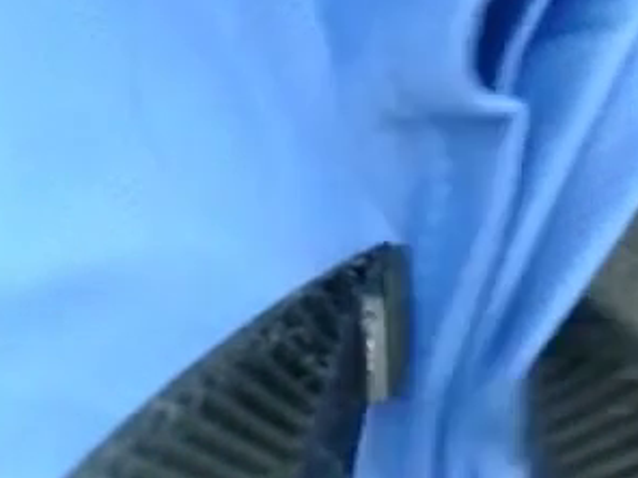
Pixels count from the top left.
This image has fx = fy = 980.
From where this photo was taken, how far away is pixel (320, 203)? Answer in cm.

14.6 cm

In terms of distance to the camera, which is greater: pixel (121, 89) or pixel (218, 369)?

Pixel (121, 89)

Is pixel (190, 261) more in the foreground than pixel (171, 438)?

No

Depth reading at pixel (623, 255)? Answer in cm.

15.7 cm

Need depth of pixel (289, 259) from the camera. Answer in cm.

15.0 cm

